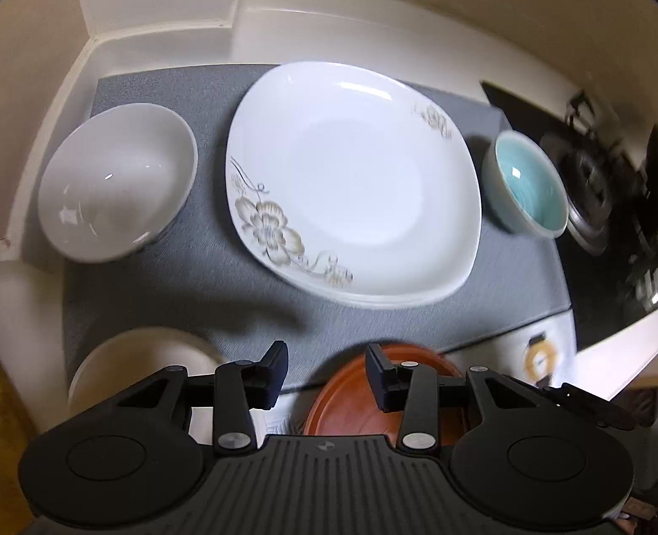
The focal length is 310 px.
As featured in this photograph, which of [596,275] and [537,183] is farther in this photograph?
[596,275]

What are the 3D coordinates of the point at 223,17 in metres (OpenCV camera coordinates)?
(-0.102, -0.245, 0.221)

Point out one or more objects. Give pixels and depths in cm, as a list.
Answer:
- teal bowl (528, 183): 31.3 cm
- red-brown plate (344, 409): 20.6 cm
- grey mat (204, 271): 20.9 cm
- white bowl (116, 179): 20.1 cm

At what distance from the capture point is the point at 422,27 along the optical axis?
0.36 metres

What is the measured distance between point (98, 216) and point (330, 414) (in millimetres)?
228

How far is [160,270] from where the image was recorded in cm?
20.1

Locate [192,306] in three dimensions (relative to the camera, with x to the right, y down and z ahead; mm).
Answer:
(-94, 26, 202)

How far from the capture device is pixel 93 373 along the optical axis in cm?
13.8

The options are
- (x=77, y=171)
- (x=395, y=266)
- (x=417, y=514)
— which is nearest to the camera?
(x=417, y=514)

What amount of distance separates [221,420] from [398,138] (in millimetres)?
275

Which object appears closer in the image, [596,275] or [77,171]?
[77,171]

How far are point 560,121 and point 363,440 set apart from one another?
2.186ft

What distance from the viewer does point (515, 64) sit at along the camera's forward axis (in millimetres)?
409

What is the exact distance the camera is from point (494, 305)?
0.27m

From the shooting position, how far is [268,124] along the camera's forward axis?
229 millimetres

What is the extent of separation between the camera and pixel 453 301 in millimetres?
258

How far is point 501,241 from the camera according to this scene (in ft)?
0.97

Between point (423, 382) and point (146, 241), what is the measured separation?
0.15 meters
